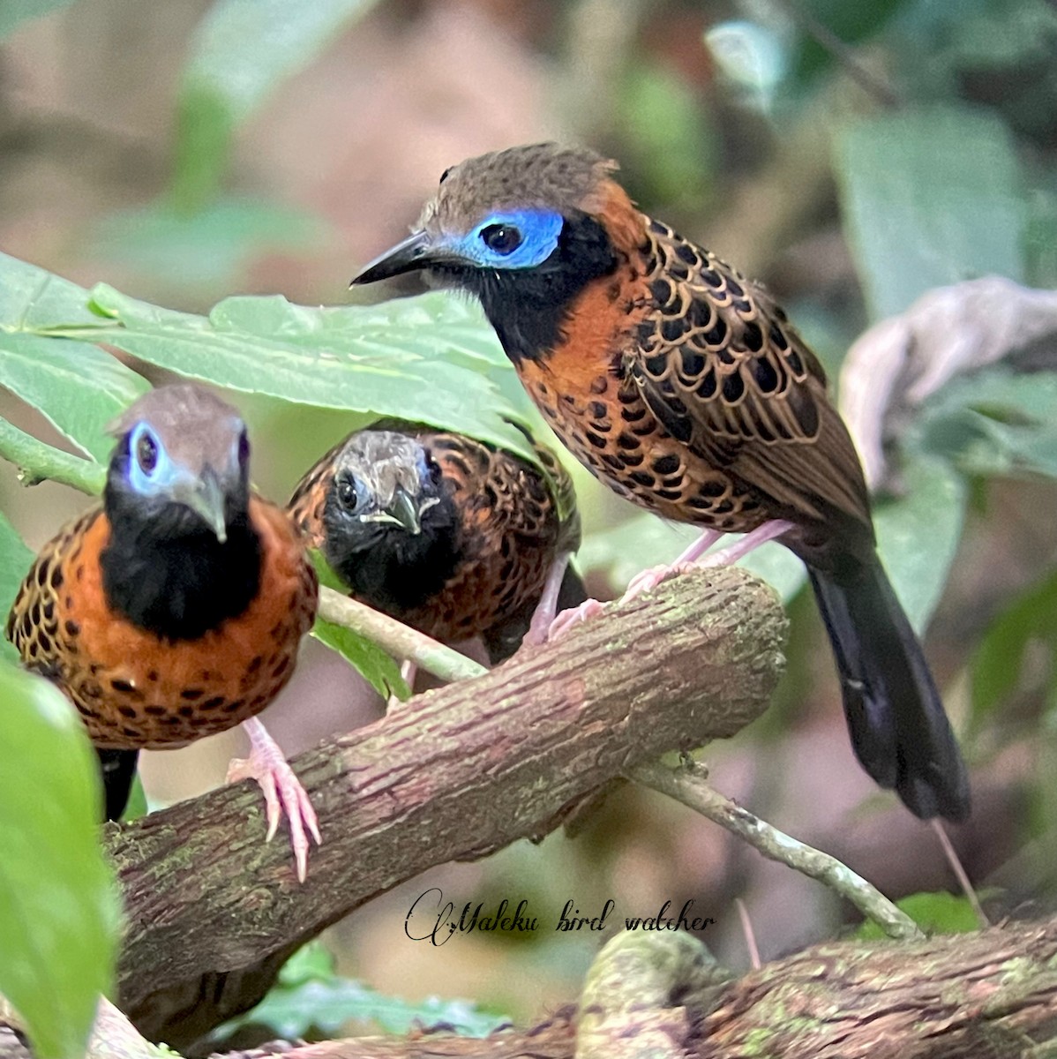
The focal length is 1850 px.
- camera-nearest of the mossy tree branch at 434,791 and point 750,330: The mossy tree branch at 434,791
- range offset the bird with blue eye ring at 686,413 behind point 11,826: 7.0 in
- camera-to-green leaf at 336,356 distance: 14.0 in
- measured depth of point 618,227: 15.6 in
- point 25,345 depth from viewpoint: 13.8 in
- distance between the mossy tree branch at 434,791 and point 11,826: 5.7 in
